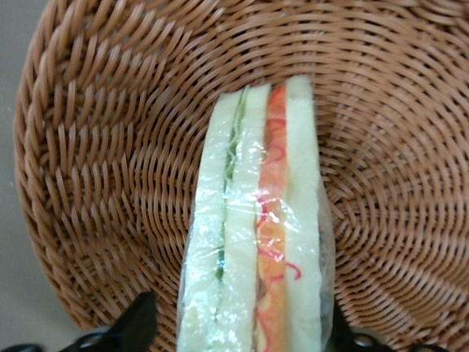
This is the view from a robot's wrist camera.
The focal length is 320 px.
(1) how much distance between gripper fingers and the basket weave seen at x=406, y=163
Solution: about 12 centimeters
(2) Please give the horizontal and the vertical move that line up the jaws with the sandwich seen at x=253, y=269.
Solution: right 1 centimeter, up 4 centimeters
